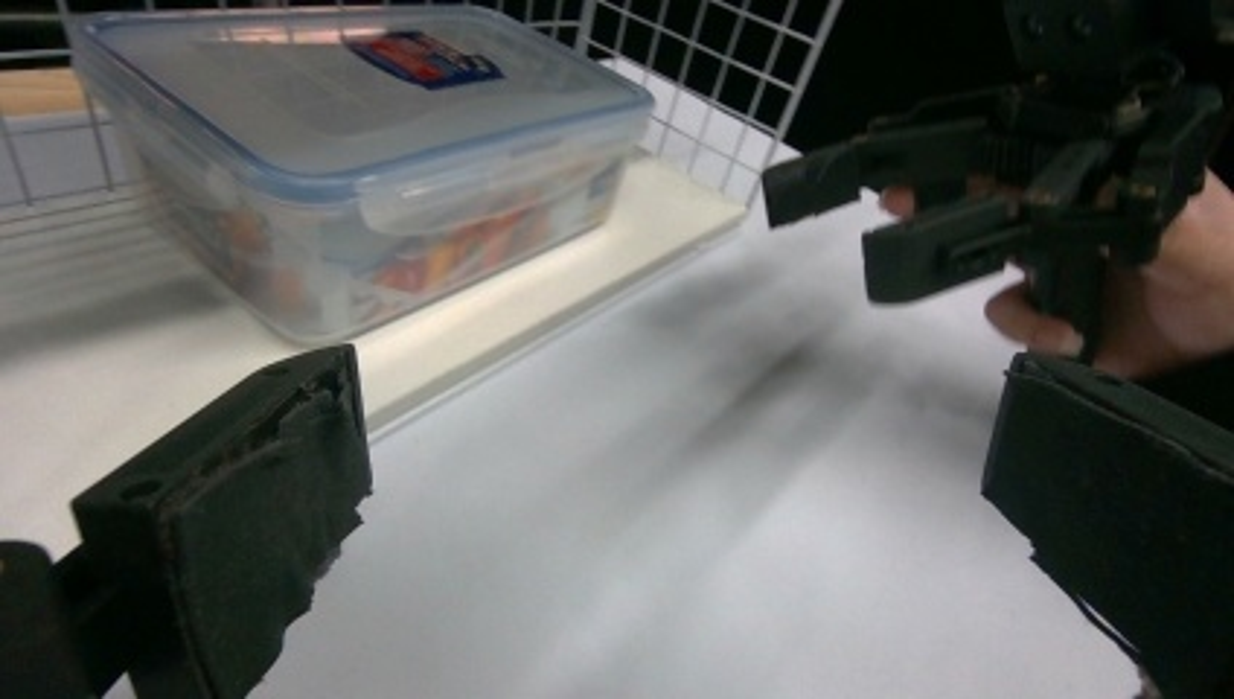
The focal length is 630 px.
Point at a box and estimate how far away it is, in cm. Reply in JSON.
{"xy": [379, 149], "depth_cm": 19.4}
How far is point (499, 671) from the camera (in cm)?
16.9
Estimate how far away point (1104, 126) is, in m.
0.191
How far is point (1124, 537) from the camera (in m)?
0.070
